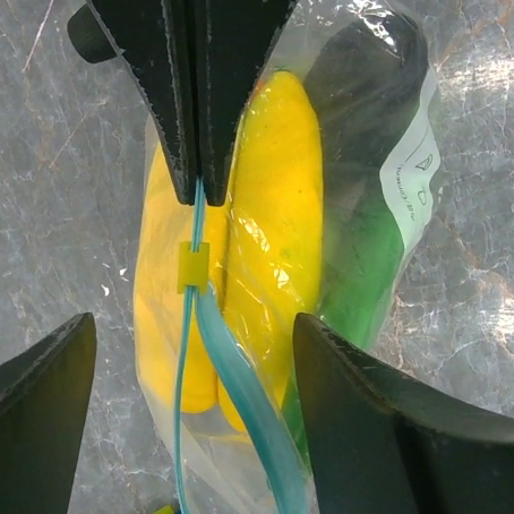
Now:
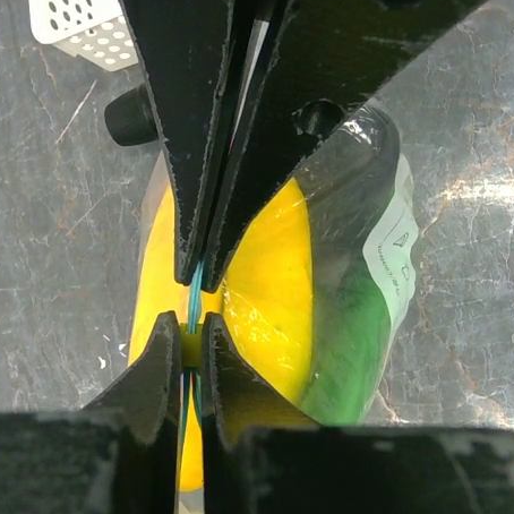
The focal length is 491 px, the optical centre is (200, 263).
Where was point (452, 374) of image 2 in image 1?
[453, 252]
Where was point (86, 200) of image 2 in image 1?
[64, 128]
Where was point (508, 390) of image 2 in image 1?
[510, 260]
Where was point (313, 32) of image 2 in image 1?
moved
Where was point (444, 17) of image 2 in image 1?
moved
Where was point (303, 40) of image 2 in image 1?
moved
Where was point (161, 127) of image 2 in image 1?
moved
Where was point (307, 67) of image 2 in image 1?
moved
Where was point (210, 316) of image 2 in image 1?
moved
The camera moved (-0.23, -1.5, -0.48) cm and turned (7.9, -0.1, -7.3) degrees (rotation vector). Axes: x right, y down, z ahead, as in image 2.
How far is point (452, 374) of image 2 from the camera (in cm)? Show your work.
In image 1: (453, 252)
Lens distortion: small
With the camera's turn undone = (453, 252) rotated by (-7.9, 0.1, 7.3) degrees = (452, 353)
Shift in y = 353 - 374 = -21 px
Pixels from centre = 353 - 263 = 90 px
Depth = (focal length * move down - pixels from centre * move ahead) / shift = (491 * (-1.5) - 90 * (-0.48)) / (-21) = (-736.5 - (-43.2)) / (-21) = -693.3 / (-21) = 33.0 cm
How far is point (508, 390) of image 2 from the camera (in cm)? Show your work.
In image 1: (510, 260)
Lens distortion: small
With the camera's turn undone = (510, 260) rotated by (-7.9, 0.1, 7.3) degrees = (509, 368)
Shift in y = 368 - 390 = -22 px
Pixels from centre = 368 - 263 = 105 px
Depth = (focal length * move down - pixels from centre * move ahead) / shift = (491 * (-1.5) - 105 * (-0.48)) / (-22) = (-736.5 - (-50.4)) / (-22) = -686.1 / (-22) = 31.2 cm
